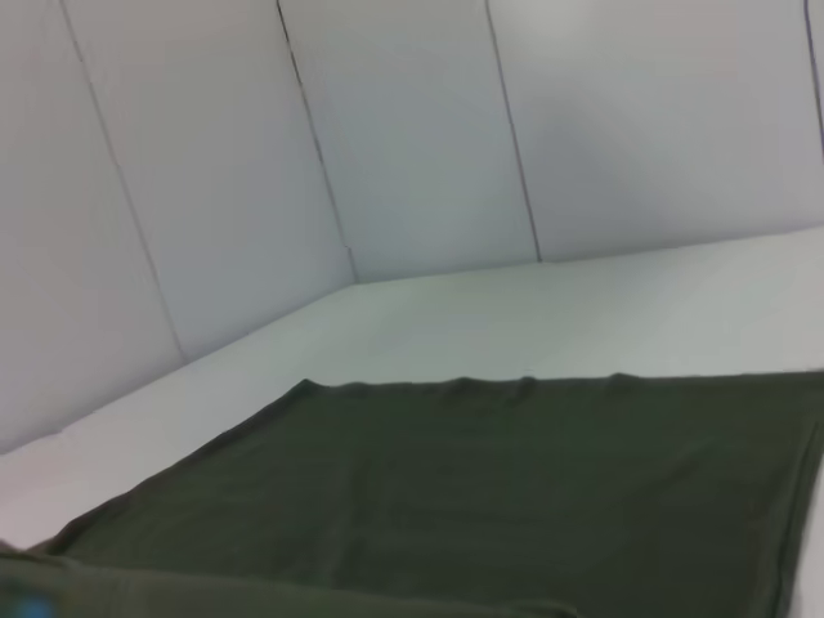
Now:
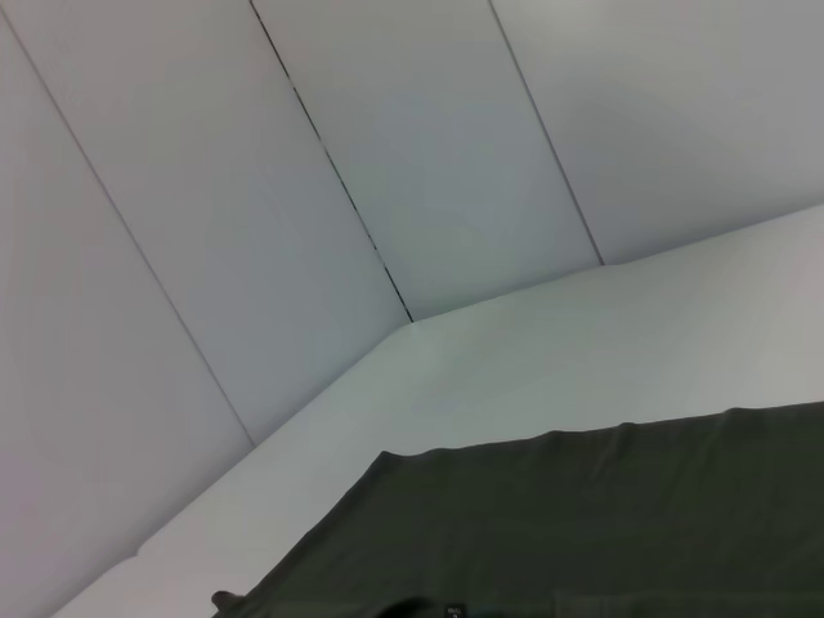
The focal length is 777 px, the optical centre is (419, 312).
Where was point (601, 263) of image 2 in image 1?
[540, 259]
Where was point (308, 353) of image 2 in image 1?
[253, 292]
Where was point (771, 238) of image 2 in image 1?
[688, 261]
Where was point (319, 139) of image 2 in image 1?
[304, 96]
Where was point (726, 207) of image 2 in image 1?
[656, 229]
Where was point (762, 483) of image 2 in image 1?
[625, 426]
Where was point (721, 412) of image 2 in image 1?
[607, 376]
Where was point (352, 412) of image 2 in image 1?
[285, 349]
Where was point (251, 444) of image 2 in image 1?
[183, 363]
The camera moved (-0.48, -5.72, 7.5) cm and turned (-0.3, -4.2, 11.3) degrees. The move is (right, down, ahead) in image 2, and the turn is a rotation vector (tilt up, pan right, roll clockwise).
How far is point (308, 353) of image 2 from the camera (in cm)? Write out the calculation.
In image 1: (253, 292)
Lens distortion: small
Corrected for the turn = (253, 292) rotated by (0.3, 4.2, -11.3) degrees = (310, 315)
Shift in y = 315 - 353 = -38 px
Pixels from centre = 315 - 312 = 3 px
Depth = (focal length * move down - pixels from centre * move ahead) / shift = (777 * (-5.72) - 3 * 7.5) / (-38) = (-4444.44 - 22.5) / (-38) = -4466.94 / (-38) = 117.6 cm
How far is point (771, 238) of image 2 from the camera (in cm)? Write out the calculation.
In image 1: (688, 261)
Lens distortion: small
Corrected for the turn = (688, 261) rotated by (0.3, 4.2, -11.3) degrees = (737, 197)
Shift in y = 197 - 238 = -41 px
Pixels from centre = 197 - 312 = -115 px
Depth = (focal length * move down - pixels from centre * move ahead) / shift = (777 * (-5.72) - (-115) * 7.5) / (-41) = (-4444.44 - (-862.5)) / (-41) = -3581.94 / (-41) = 87.4 cm
